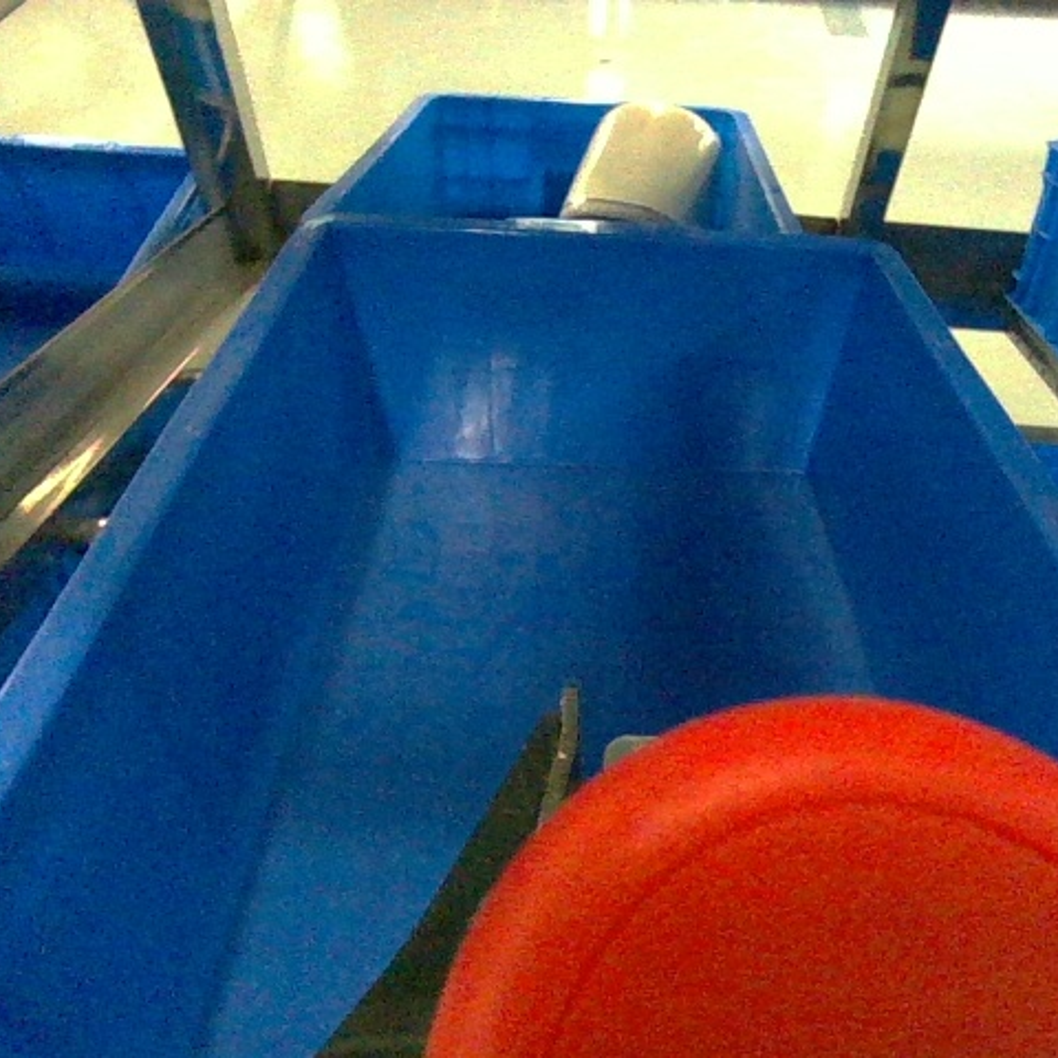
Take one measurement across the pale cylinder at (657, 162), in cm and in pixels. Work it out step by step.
True size ≈ 12.2 cm
Endpoints: (583, 159), (713, 165)
Apparent size = √((713 − 583)² + (165 − 159)²) = 130 px
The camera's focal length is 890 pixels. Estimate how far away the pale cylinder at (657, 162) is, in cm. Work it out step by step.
Depth = focal length × true size ÷ apparent size = 890 × 12.2 ÷ 130 = 83.5 cm
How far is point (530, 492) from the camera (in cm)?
60.5
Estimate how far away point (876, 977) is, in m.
0.090
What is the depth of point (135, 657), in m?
0.291
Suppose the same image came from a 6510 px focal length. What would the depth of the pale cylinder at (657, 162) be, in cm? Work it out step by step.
Depth = focal length × true size ÷ apparent size = 6510 × 12.2 ÷ 130 = 610.9 cm
